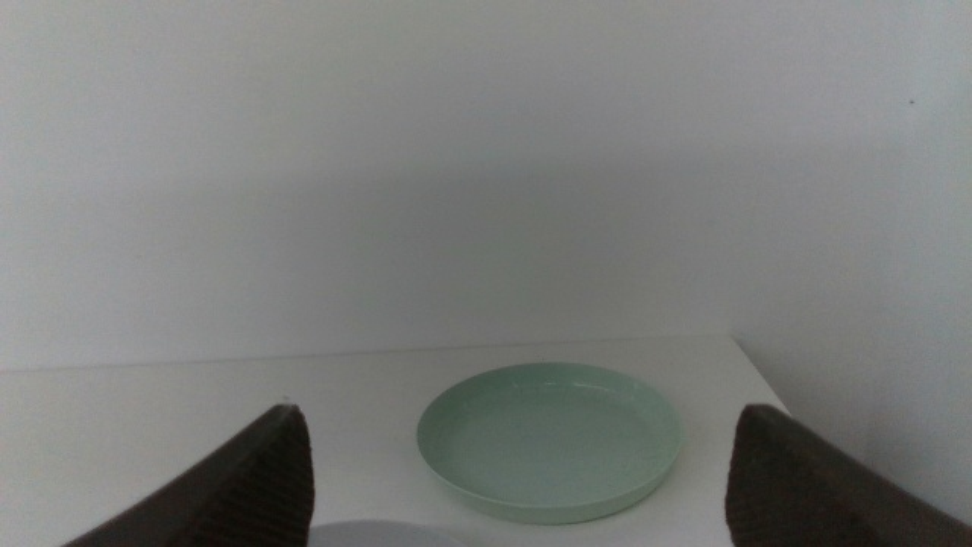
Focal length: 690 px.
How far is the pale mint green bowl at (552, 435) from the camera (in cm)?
47.9
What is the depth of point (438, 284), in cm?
63.5
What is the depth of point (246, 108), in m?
0.583
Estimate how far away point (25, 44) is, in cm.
56.4
